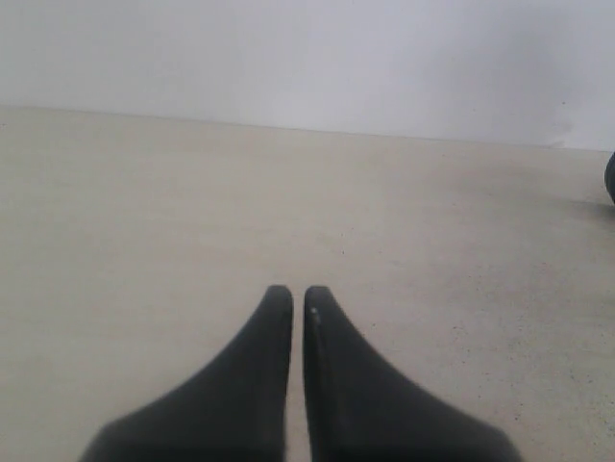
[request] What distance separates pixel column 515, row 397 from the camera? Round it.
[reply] 29 centimetres
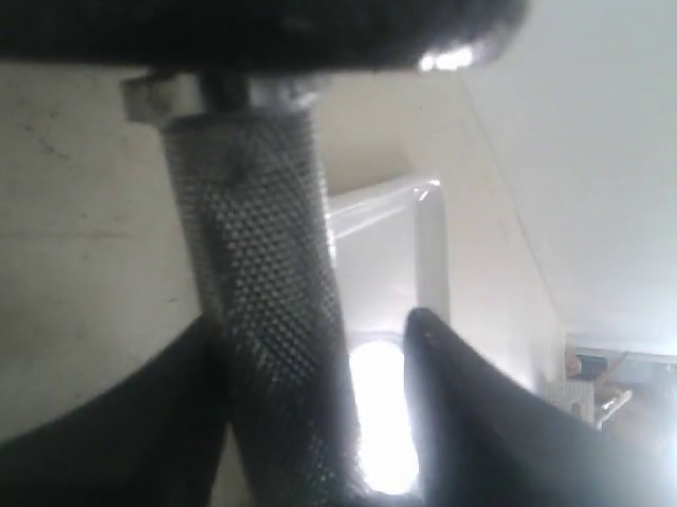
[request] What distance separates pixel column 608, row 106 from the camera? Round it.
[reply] 43 centimetres
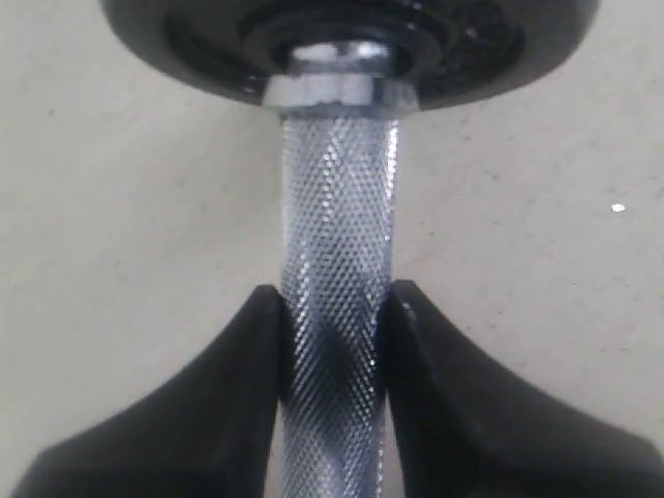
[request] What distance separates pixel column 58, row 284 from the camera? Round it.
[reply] 16 centimetres
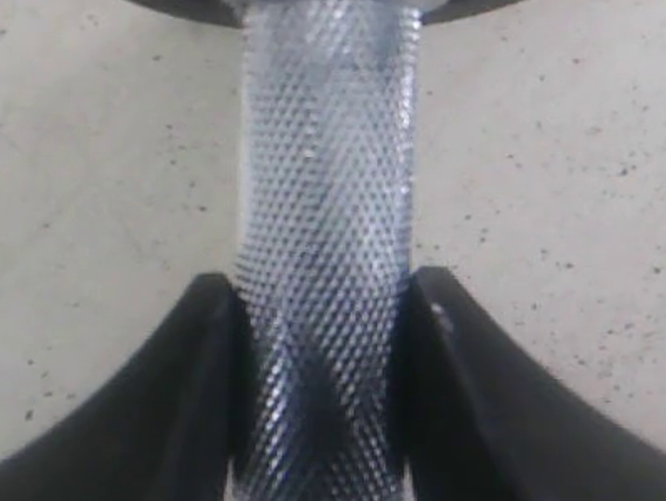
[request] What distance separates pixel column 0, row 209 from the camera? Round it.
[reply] 15 centimetres
